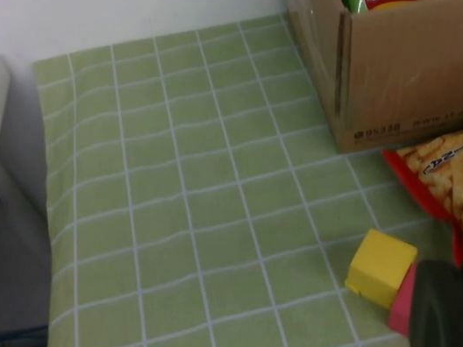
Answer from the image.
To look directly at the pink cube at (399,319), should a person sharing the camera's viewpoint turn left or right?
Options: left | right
right
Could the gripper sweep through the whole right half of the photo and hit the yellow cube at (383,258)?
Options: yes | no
yes
